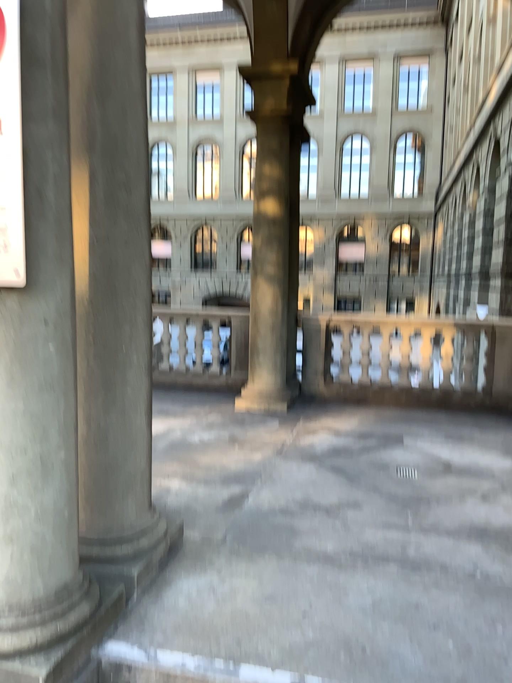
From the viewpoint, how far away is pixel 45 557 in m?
2.04

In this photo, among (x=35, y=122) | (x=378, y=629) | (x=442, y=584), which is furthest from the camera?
(x=442, y=584)

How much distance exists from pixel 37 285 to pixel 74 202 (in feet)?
1.81

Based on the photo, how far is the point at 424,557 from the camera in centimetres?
278

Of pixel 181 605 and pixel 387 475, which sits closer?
pixel 181 605

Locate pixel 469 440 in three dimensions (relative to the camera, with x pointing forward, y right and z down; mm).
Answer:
(4727, 1789, 886)

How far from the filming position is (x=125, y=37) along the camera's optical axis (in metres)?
2.48

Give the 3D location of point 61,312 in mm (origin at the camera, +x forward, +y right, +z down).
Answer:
(2020, -690, -78)

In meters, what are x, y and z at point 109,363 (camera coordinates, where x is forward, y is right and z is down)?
(2.60, -0.67, 0.13)

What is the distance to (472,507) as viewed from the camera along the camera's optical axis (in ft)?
10.6

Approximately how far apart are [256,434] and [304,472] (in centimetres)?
106

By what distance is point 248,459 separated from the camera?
4.18 metres

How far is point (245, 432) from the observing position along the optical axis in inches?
195

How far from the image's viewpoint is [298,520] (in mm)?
3195

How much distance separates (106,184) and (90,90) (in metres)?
0.39

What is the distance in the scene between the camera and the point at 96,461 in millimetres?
2619

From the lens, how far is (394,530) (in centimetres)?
303

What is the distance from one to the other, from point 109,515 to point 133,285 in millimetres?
1088

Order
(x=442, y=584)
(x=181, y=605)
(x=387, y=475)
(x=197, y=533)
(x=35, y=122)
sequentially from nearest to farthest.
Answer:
(x=35, y=122), (x=181, y=605), (x=442, y=584), (x=197, y=533), (x=387, y=475)

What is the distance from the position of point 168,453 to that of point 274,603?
1922 millimetres

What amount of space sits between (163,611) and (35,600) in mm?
571

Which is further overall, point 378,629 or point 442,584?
point 442,584
